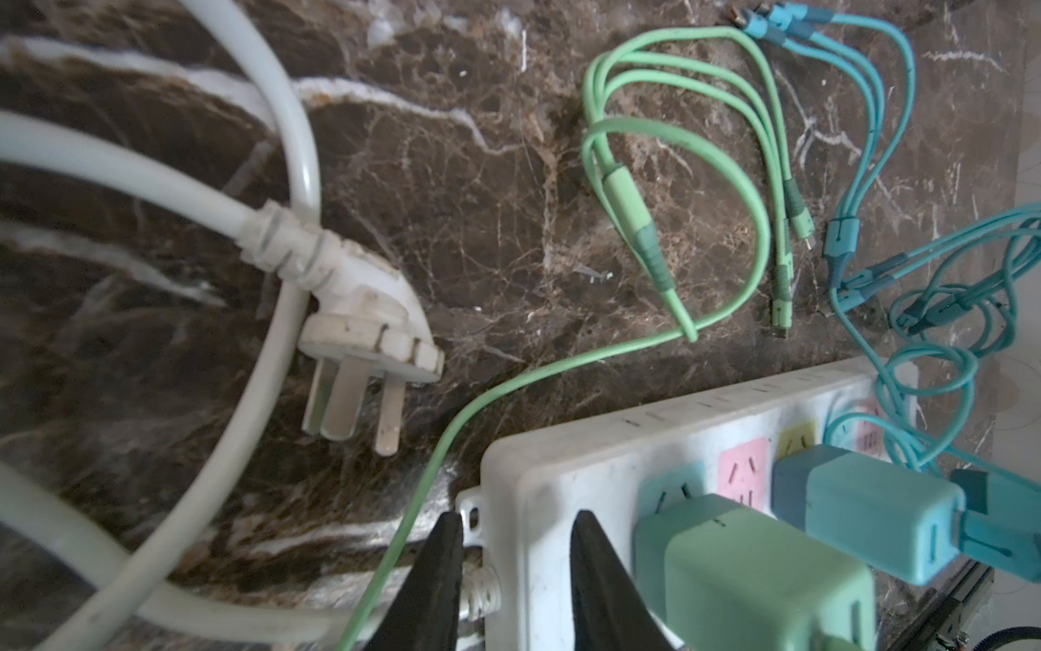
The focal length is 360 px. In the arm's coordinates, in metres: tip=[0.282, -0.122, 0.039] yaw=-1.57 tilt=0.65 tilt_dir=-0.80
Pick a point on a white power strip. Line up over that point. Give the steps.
White power strip: at (591, 468)
Where the gripper would land: (506, 520)
Offset right in the image ≈ 0.026 m
Offset up in the image ≈ 0.010 m
Image right, in the arm's axes = (cos(yaw), sin(yaw)) = (cos(-1.57), sin(-1.57)) = (0.001, -1.000)
Image up, in the arm's axes = (-sin(yaw), cos(yaw)) = (1.000, 0.001)
Move = offset right * image right + offset up * image up = 0.026 * (0.001, -1.000) + 0.010 * (1.000, 0.001) = (0.010, -0.026) m
Goal = tip + move = (0.282, -0.122) + (0.010, -0.026) = (0.292, -0.148) m
Distance to move = sqrt(0.010^2 + (-0.026)^2) = 0.028 m
Lined up to begin with (within 0.02 m)? 0.028 >= 0.02, so no
